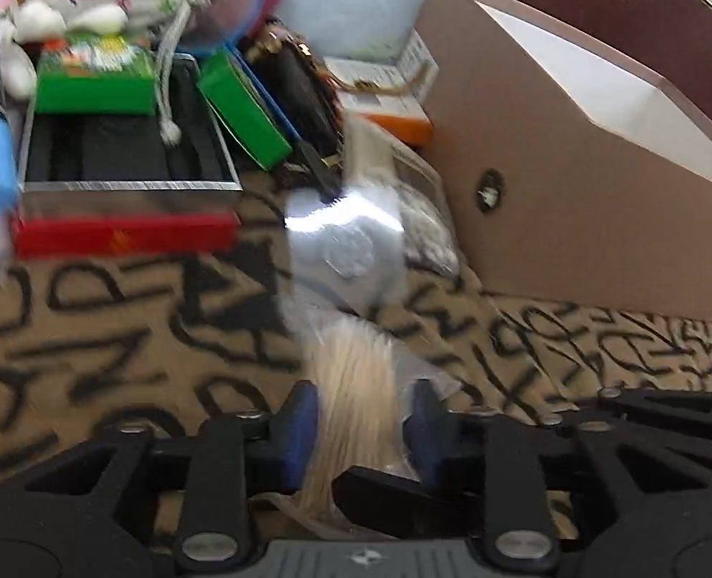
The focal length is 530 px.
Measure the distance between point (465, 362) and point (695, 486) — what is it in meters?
0.169

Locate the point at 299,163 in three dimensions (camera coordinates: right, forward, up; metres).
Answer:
(-0.032, 0.288, 0.069)

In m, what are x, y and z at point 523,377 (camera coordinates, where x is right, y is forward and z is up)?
(0.081, 0.248, -0.044)

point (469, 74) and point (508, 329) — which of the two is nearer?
point (508, 329)

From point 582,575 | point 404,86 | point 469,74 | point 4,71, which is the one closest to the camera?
point 582,575

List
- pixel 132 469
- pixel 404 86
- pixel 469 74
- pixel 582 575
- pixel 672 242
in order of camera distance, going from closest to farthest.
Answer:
pixel 582 575
pixel 132 469
pixel 672 242
pixel 469 74
pixel 404 86

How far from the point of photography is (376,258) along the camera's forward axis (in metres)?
0.251

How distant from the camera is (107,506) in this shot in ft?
0.224

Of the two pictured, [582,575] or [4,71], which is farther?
[4,71]

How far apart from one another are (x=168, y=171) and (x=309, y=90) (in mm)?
115

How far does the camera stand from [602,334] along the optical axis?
311 millimetres

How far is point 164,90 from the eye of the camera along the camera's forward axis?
10.20 inches

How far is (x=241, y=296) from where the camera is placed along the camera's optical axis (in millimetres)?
226

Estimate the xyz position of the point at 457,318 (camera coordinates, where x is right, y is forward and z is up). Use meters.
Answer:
(0.050, 0.262, -0.015)

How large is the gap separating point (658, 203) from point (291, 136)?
209 mm

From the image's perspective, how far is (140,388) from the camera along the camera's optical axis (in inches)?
6.97

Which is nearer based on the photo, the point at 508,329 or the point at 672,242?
the point at 508,329

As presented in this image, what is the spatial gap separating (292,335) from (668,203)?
0.216 metres

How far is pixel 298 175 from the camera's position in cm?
28.8

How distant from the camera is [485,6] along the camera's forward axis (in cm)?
41.3

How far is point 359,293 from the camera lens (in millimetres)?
249

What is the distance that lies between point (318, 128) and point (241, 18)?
3.98 inches

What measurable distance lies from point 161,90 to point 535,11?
0.350 m
